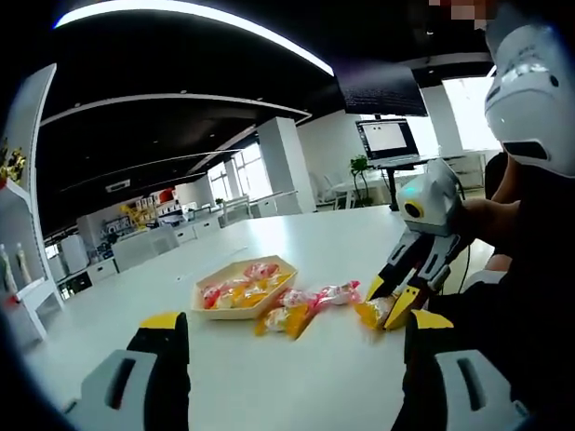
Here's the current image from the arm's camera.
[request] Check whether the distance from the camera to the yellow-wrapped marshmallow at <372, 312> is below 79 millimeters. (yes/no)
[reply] no
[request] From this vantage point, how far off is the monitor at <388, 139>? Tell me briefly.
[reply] The monitor at <388, 139> has a depth from the camera of 881 millimeters.
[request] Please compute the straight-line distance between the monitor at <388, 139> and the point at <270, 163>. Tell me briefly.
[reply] The distance from the monitor at <388, 139> to the point at <270, 163> is 3863 millimeters.
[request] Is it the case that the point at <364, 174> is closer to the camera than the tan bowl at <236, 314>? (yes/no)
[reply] no
